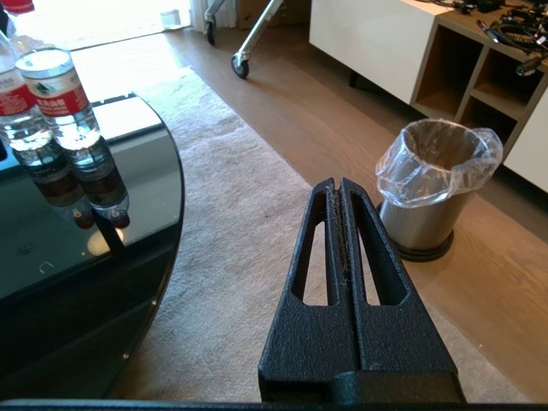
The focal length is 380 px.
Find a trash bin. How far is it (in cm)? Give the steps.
Pixel: (460, 150)
Edges: (383, 156), (465, 204)
Size in the image = sqrt((465 - 383)^2 + (204 - 156)^2) = 95 px
Actual size: about 21.9 cm
Depth = focal length * actual size / size in the image = 380 * 21.9 / 95 = 87.6 cm
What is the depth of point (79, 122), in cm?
52.1
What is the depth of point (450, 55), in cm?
122.9
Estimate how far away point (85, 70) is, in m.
1.60
